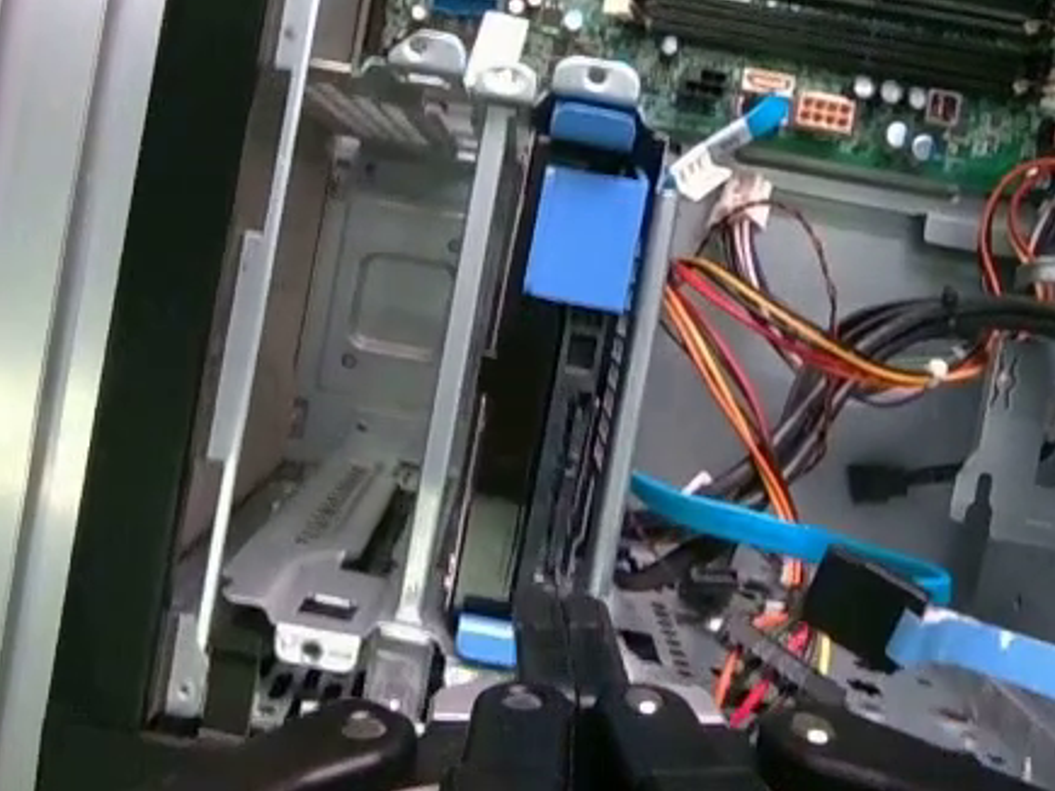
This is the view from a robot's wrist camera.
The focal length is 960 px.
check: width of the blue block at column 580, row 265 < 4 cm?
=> yes
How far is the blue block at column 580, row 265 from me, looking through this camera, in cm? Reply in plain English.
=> The picture puts the blue block at column 580, row 265 at a depth of 19.4 cm.
